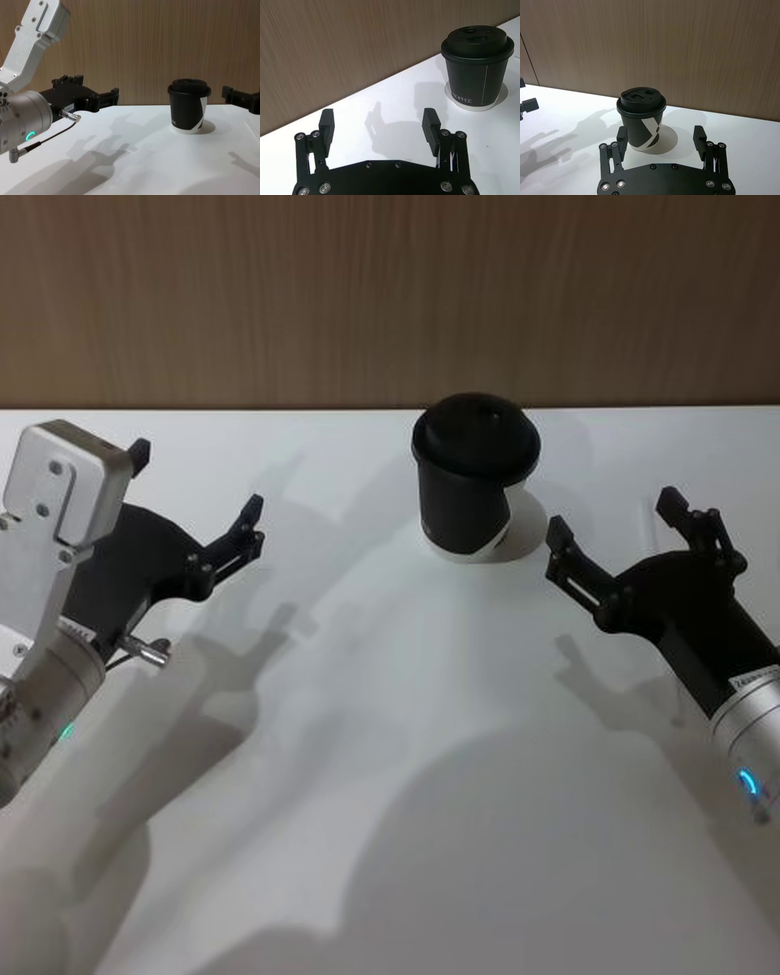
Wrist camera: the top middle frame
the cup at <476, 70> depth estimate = 26.9cm
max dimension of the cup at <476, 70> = 11.6cm
